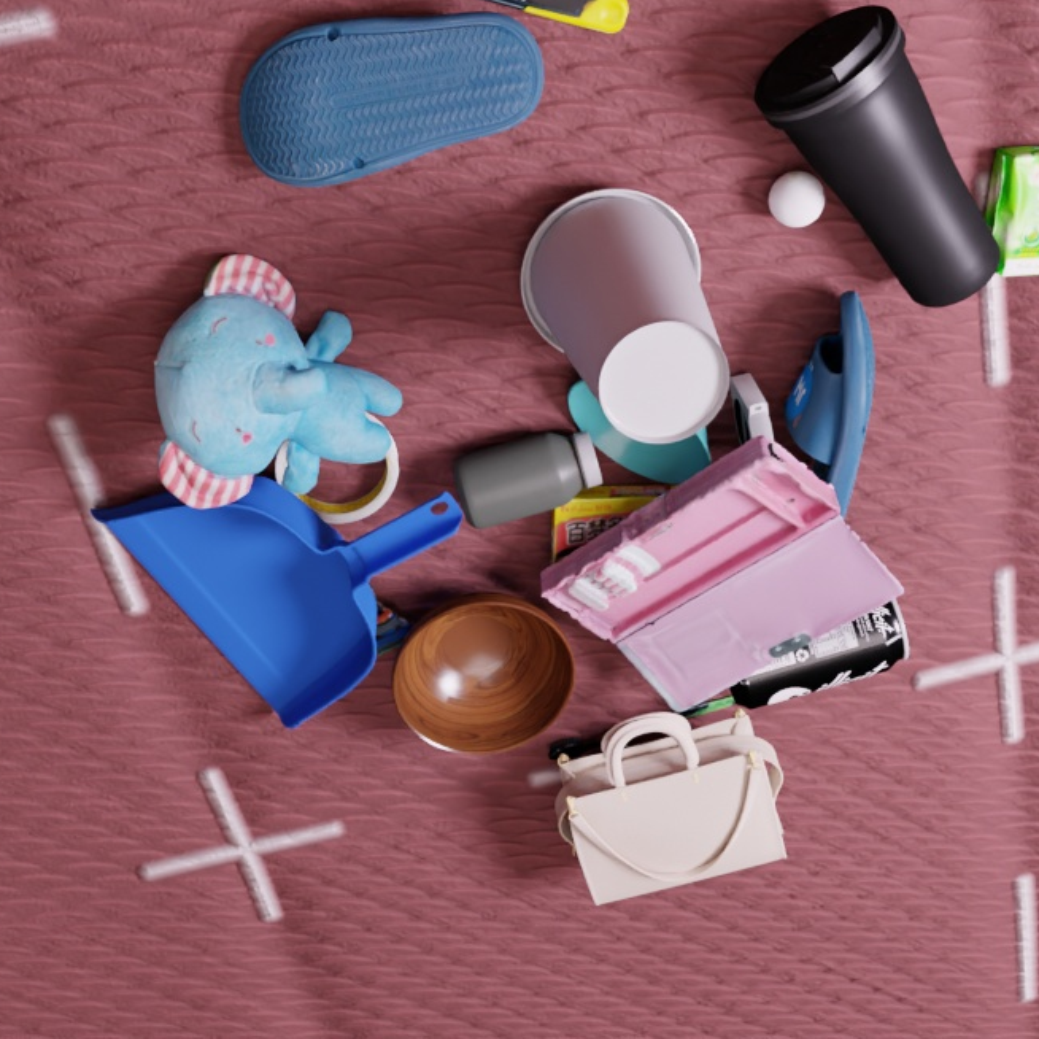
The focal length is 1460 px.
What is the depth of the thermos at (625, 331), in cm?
98.7
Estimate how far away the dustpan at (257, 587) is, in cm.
111.9
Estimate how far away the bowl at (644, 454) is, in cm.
110.5
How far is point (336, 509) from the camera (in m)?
1.113
